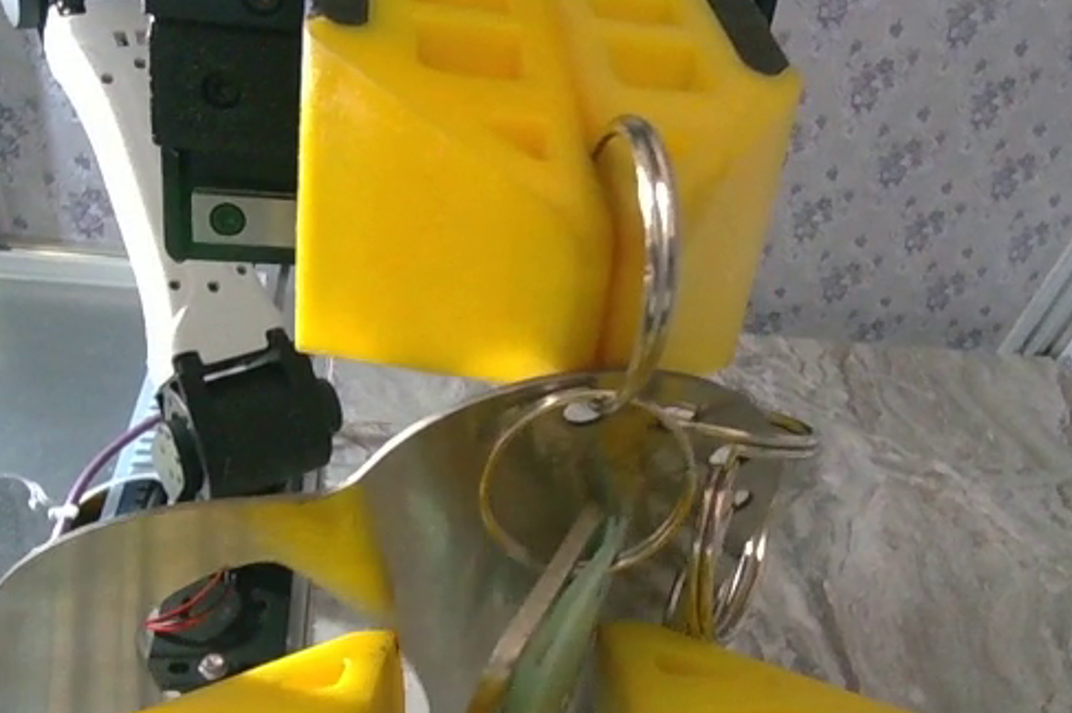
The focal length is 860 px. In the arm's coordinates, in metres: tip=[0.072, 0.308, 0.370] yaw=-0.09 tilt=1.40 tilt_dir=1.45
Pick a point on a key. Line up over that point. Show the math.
Key: at (533, 683)
Where the gripper would land: (501, 667)
Error right in the image ~ 0.002 m
Error up in the image ~ -0.006 m
Image right, in the arm's axes = (cos(yaw), sin(yaw)) = (cos(-0.09), sin(-0.09)) = (0.996, -0.090)
Image up, in the arm's axes = (-sin(yaw), cos(yaw)) = (0.090, 0.996)
Move = error right * image right + error up * image up = 0.002 * (0.996, -0.090) + (-0.006) * (0.090, 0.996) = (0.001, -0.006) m
Goal = tip + move = (0.072, 0.308) + (0.001, -0.006) = (0.073, 0.302) m
Length of the move = sqrt(0.001**2 + (-0.006)**2) = 0.006 m
Lined up to begin with (within 0.02 m)? 0.006 < 0.02, so yes
